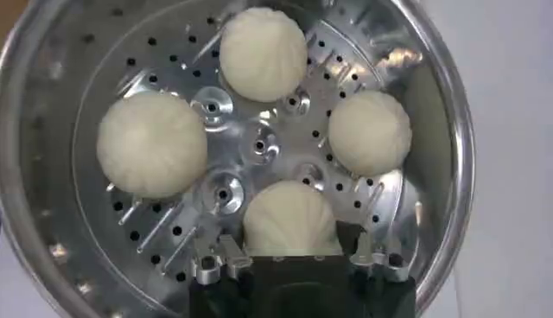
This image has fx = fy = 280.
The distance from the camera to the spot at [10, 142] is 141 mm.
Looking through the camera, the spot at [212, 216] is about 223 mm away.
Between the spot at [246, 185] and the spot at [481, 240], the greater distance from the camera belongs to the spot at [481, 240].
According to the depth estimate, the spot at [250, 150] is 239 mm from the camera.
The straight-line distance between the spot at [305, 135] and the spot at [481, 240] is 324 mm.
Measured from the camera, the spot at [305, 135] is 252 mm away.
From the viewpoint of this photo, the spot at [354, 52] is 271 mm away.
